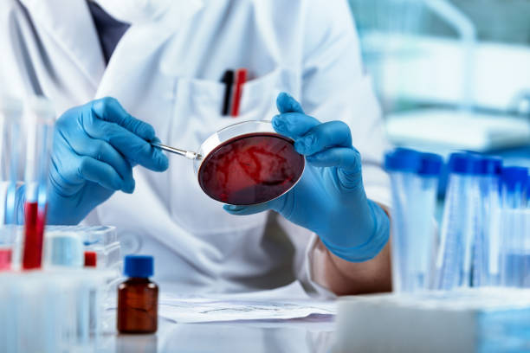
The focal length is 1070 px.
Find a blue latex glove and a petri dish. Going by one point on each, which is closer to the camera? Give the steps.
Blue latex glove: pixel (326, 187), depth ≈ 98.7 cm
Petri dish: pixel (248, 163), depth ≈ 89.5 cm
Depths: 89.5 < 98.7
Closer: petri dish
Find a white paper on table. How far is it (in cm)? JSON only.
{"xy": [243, 307], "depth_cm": 91.7}
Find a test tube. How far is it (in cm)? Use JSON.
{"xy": [36, 178], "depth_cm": 70.8}
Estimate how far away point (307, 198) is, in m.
0.991
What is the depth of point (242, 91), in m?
1.178
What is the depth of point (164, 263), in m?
1.144
